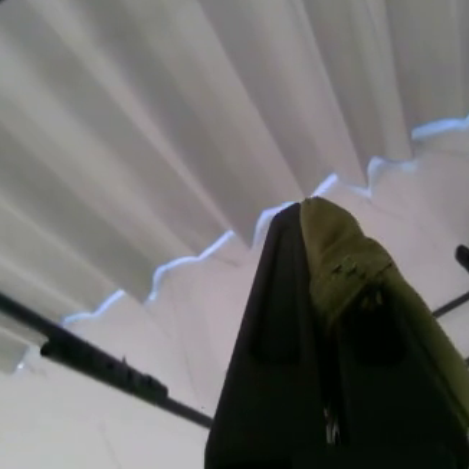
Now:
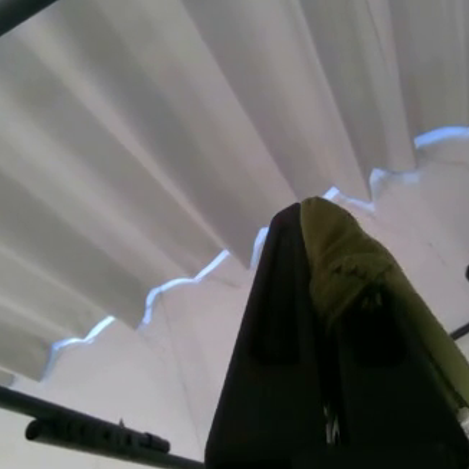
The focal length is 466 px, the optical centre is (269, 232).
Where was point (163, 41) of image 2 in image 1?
[174, 26]
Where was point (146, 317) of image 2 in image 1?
[152, 293]
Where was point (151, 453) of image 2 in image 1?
[151, 393]
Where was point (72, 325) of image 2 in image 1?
[84, 300]
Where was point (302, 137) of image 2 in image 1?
[303, 123]
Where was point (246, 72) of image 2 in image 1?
[251, 58]
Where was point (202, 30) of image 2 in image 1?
[210, 18]
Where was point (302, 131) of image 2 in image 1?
[303, 117]
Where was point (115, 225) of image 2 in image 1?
[126, 201]
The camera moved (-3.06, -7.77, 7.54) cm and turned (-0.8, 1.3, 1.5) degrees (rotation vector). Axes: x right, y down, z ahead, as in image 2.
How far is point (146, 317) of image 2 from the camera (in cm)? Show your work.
In image 1: (152, 293)
Lens distortion: small
Corrected for the turn = (152, 293) rotated by (0.8, -1.3, -1.5) degrees = (142, 290)
Parallax in y = 290 − 317 = -27 px
Pixels from centre = 290 − 232 = 58 px
Depth = (focal length × move down − pixels from centre × move ahead) / parallax = (466 × (-7.77) − 58 × 7.54) / (-27) = (-3620.82 − 437.32) / (-27) = -4058.14 / (-27) = 150.3 cm
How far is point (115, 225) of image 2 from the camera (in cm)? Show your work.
In image 1: (126, 201)
Lens distortion: small
Corrected for the turn = (126, 201) rotated by (0.8, -1.3, -1.5) degrees = (113, 198)
Parallax in y = 198 − 225 = -27 px
Pixels from centre = 198 − 232 = -34 px
Depth = (focal length × move down − pixels from centre × move ahead) / parallax = (466 × (-7.77) − (-34) × 7.54) / (-27) = (-3620.82 − (-256.36)) / (-27) = -3364.46 / (-27) = 124.6 cm
